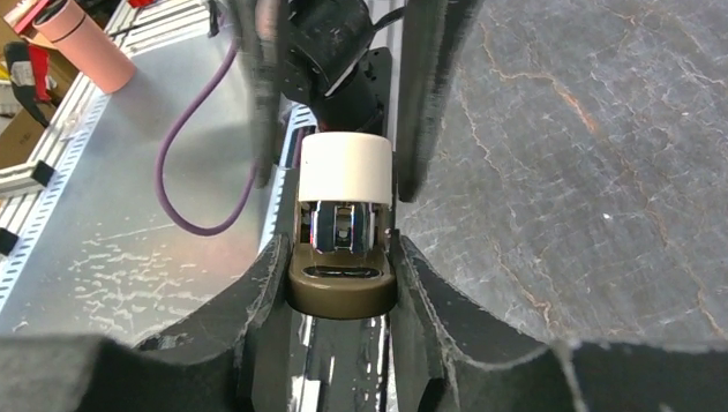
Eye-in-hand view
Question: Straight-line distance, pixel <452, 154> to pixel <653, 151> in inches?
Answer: 6.0 inches

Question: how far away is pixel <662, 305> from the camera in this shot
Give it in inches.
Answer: 12.5 inches

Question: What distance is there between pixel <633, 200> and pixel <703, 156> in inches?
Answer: 2.3 inches

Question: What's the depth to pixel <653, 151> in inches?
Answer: 14.7 inches

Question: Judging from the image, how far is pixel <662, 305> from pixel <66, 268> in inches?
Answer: 22.7 inches

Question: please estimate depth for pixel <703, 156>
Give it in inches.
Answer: 14.1 inches

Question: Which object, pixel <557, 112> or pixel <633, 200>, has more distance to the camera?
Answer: Pixel <557, 112>

